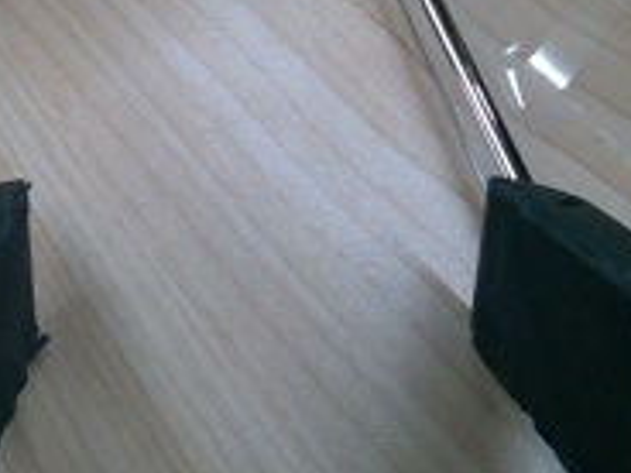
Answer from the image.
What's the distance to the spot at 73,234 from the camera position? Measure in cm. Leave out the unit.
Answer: 10.9
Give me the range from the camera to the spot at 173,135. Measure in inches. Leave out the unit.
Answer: 4.7
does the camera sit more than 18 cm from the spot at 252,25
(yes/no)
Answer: No.
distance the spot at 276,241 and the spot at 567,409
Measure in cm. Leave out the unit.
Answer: 4.9
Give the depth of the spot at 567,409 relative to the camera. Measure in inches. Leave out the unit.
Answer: 3.1
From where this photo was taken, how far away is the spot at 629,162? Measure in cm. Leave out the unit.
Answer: 12.9
